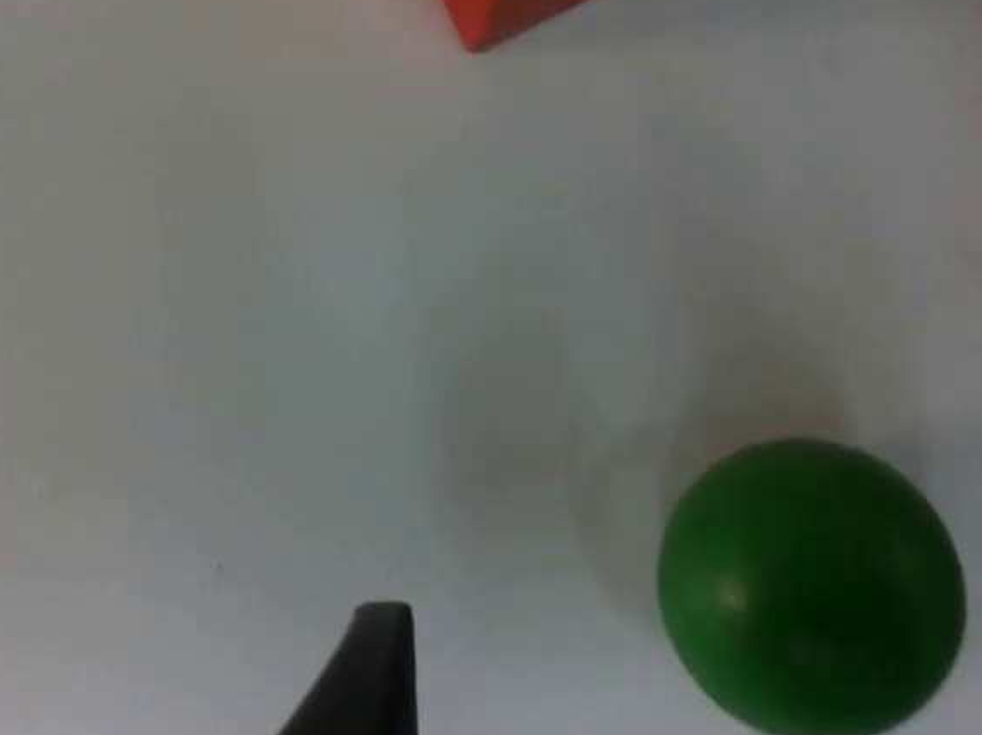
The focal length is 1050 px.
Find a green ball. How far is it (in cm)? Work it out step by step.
Location: (812, 577)
Opposite edges: (708, 694), (916, 487)
Apparent size = sqrt((916 - 708)**2 + (694 - 487)**2) = 293 px
True size ~ 4.2 cm
Distance from the camera = focal length * true size / apparent size = 1050 * 4.2 / 293 = 15.1 cm
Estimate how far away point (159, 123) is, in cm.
18.0
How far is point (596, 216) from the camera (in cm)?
18.4
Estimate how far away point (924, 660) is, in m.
0.144
